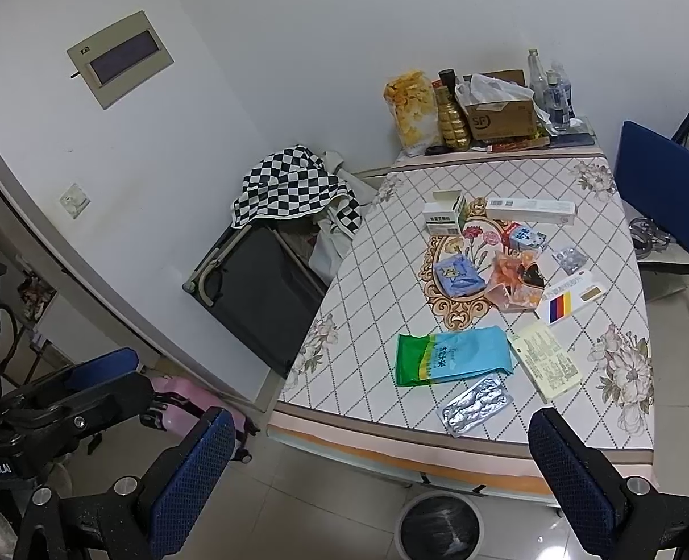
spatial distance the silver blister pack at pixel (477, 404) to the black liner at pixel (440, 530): 718 mm
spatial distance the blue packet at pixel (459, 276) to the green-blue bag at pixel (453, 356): 199 mm
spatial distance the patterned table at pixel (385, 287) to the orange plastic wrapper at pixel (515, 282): 278 mm
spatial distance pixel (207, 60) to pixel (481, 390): 1578 mm
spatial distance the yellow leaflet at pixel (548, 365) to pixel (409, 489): 840 mm
